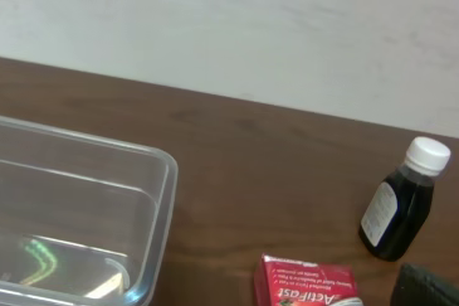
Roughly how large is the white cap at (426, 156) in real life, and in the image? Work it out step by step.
Physical size ≈ 3.0 cm
Edges: (419, 173), (435, 140)
Size in pixels = sqrt((435 - 419)^2 + (173 - 140)^2) = 37 px
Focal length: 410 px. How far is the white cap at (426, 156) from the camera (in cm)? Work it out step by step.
Distance = focal length * physical size / size in pixels = 410 * 3.0 / 37 = 33.2 cm
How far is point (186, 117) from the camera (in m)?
0.54
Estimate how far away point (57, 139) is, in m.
0.27
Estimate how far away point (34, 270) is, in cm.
29.1
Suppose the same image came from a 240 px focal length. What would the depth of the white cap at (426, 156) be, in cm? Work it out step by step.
Distance = focal length * physical size / size in pixels = 240 * 3.0 / 37 = 19.5 cm
